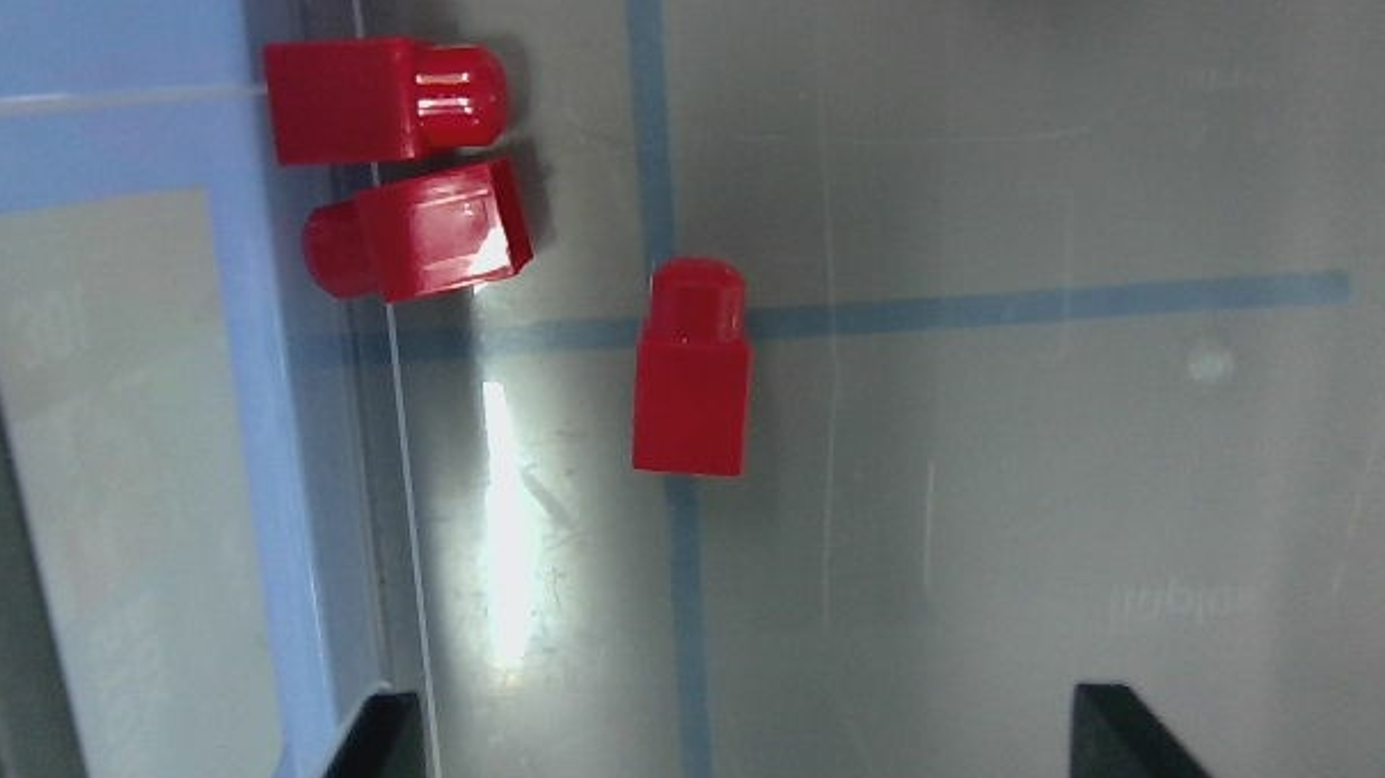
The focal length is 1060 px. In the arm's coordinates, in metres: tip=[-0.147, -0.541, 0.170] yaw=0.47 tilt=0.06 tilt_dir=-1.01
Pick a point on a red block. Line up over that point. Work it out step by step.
Red block: pixel (694, 362)
Where the gripper would land: (704, 459)
Gap right in the image: about -0.002 m
Gap up in the image: about 0.027 m
Image right, in the arm's axes = (cos(yaw), sin(yaw)) = (cos(0.47), sin(0.47)) = (0.892, 0.453)
Image up, in the arm's axes = (-sin(yaw), cos(yaw)) = (-0.453, 0.892)
Move = gap right * image right + gap up * image up = -0.002 * (0.892, 0.453) + 0.027 * (-0.453, 0.892) = (-0.014, 0.023) m
Target = tip + move = (-0.147, -0.541) + (-0.014, 0.023) = (-0.161, -0.518) m
Distance to move = sqrt((-0.014)^2 + 0.023^2) = 0.027 m
Already lined up (within 0.02 m)? 0.027 >= 0.02, so no
